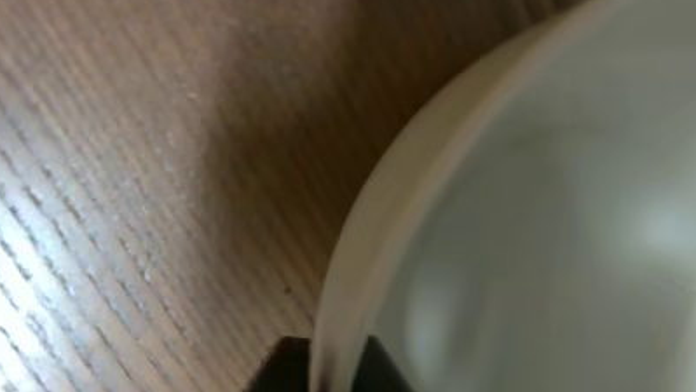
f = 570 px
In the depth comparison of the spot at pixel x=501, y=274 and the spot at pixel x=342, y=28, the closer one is the spot at pixel x=342, y=28.
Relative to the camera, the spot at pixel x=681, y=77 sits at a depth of 13.9 centimeters.
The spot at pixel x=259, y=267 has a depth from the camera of 13.7 centimeters.
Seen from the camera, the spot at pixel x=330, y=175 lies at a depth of 13.8 centimeters.
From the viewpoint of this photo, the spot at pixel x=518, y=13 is 14.3 centimeters away.
